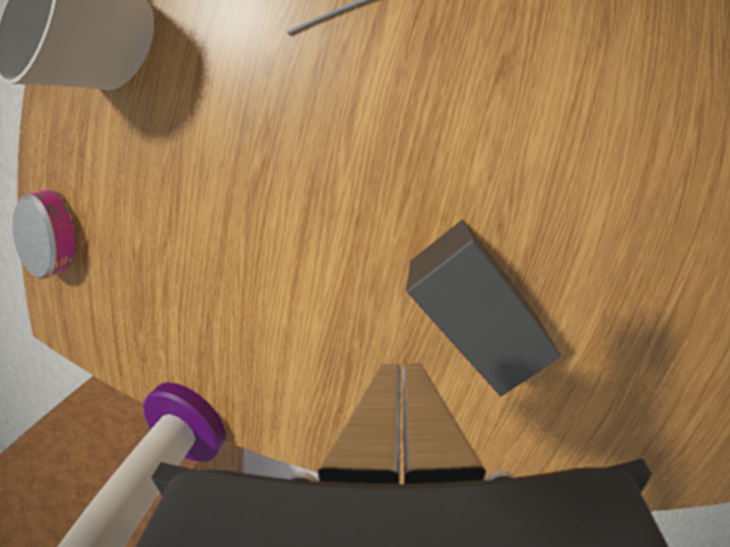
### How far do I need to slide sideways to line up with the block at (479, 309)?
Right by 1.7 inches

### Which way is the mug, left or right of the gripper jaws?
Left

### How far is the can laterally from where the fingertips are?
Left by 12.5 inches

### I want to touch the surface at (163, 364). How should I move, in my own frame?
Left by 8.7 inches, down by 4.8 inches, forward by 5.9 inches

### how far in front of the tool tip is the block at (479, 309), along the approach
3.1 inches

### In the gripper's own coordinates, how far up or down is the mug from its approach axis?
Up by 6.2 inches

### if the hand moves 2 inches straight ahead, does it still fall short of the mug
Yep

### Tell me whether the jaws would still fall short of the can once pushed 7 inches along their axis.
Nope

